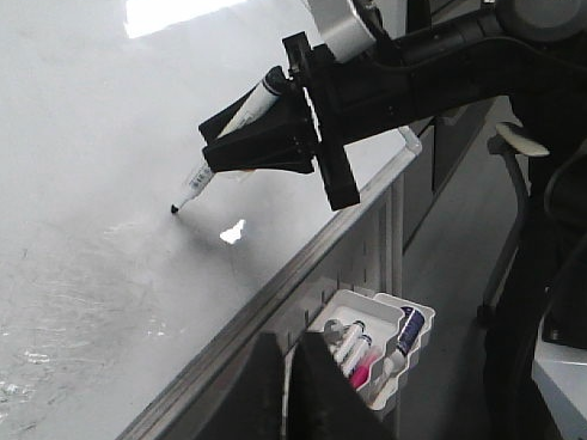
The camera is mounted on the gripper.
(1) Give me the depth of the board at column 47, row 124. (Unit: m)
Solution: 0.408 m
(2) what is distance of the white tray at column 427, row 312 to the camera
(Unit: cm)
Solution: 78.3 cm
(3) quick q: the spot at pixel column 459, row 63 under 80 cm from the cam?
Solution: yes
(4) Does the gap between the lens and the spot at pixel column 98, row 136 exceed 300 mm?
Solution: yes
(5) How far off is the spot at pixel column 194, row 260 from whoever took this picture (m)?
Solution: 0.443 m
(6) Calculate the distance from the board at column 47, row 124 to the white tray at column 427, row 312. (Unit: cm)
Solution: 54.4 cm
